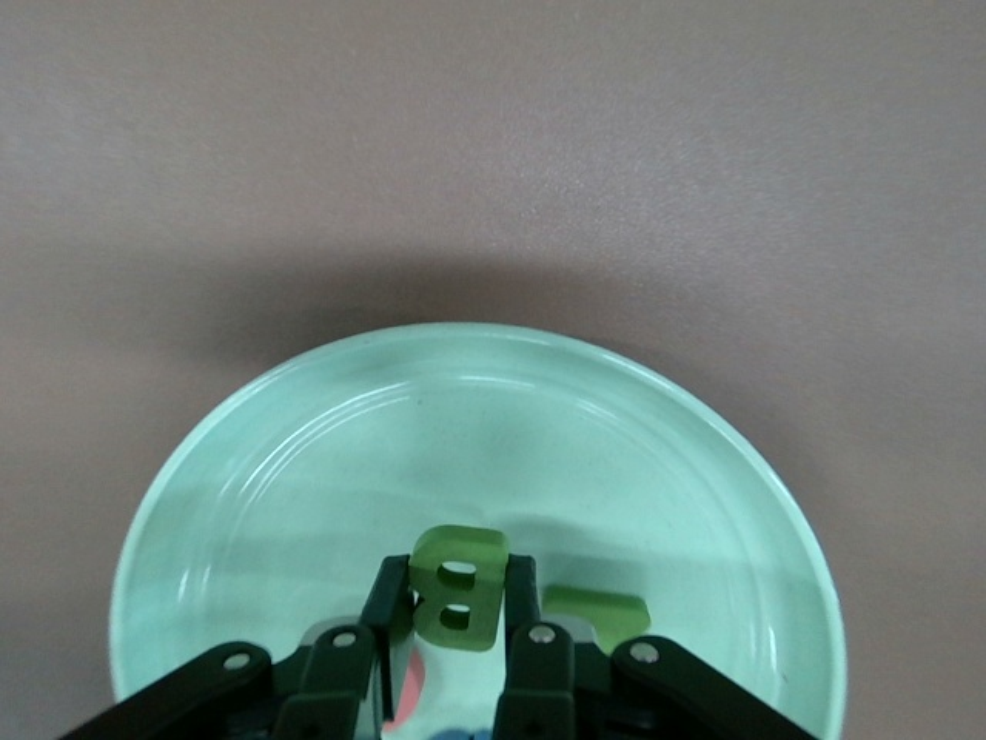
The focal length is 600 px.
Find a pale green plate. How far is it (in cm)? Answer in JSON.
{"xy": [539, 438], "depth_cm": 16.9}
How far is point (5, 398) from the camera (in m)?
0.180
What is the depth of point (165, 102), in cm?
16.2
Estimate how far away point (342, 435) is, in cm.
17.2
